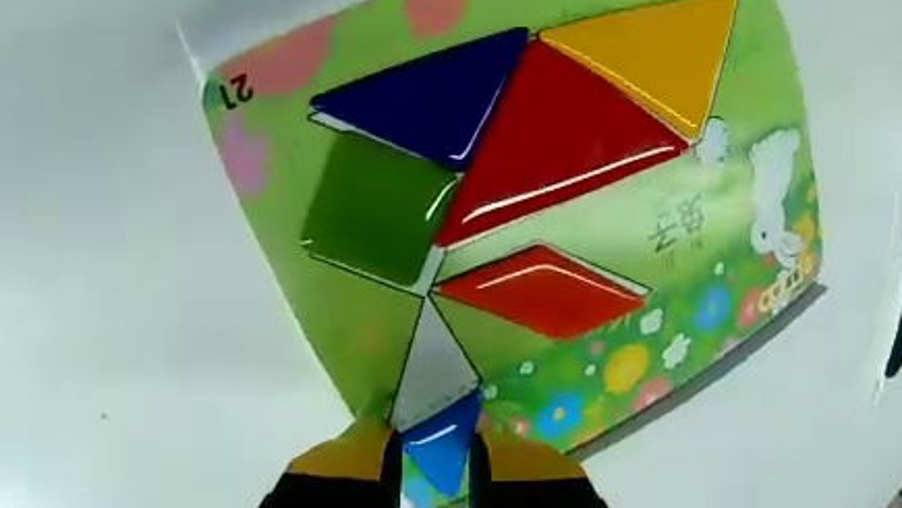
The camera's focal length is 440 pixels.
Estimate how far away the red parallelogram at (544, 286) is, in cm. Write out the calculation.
Real size ≈ 2.5 cm
Opposite edges: (528, 328), (558, 251)
Size in pixels = √((558 - 528)² + (328 - 251)²) = 83 px
Depth = focal length · real size / size in pixels = 440 · 2.5 / 83 = 13.3 cm
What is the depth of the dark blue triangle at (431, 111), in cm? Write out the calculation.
Real size ≈ 3.1 cm
Opposite edges: (415, 58), (449, 169)
Size in pixels = √((449 - 415)² + (169 - 58)²) = 116 px
Depth = focal length · real size / size in pixels = 440 · 3.1 / 116 = 11.8 cm
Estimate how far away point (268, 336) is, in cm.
14.4
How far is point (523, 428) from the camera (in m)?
0.133
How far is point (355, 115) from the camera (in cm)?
10.8
